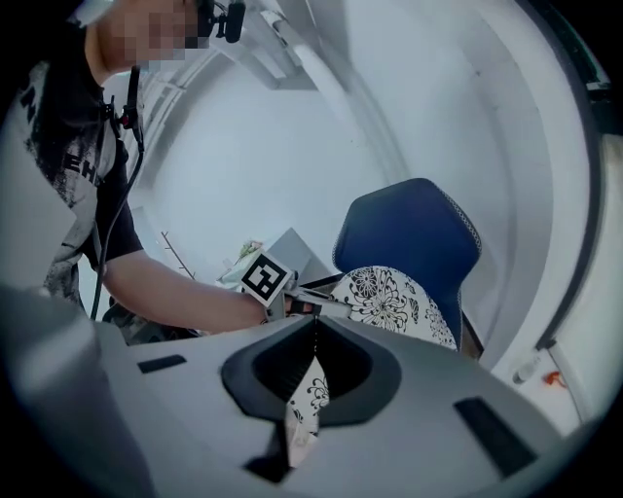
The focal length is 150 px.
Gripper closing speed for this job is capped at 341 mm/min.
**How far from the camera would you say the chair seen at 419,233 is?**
Roughly 0.37 metres.

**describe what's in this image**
A fisheye view over a grey gripper shows a person in a black and white printed shirt, a square black-and-white marker near their hand, a blue chair and a white item with a black floral pattern, in a pale room.

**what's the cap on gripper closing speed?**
The gripper closing speed is capped at 341 mm/min.

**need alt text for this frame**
Wrist-camera view of a person reaching in near a blue chair and a floral-patterned item.

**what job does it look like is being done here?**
It looks like someone is using a hand-held gripper to handle a white item with a black floral pattern, though the exact goal isn't clear.

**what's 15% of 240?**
15% of 240 is 36.

